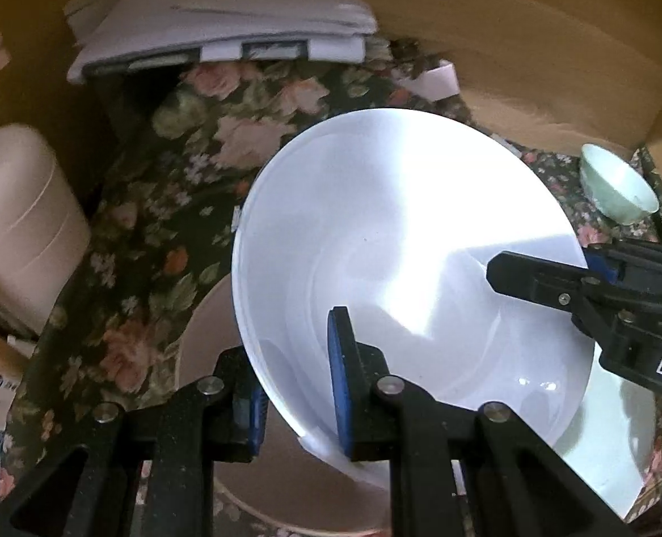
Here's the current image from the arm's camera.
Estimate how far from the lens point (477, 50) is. ~32.3 centimetres
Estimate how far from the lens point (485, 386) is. ~13.3 centimetres
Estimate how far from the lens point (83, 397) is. ~16.7 centimetres
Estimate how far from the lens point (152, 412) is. ~7.1 centimetres
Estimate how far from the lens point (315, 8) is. ~21.7 centimetres
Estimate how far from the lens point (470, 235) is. ~15.8 centimetres
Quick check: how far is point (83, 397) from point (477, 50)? ~49.6 centimetres
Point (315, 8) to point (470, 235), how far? ~21.1 centimetres
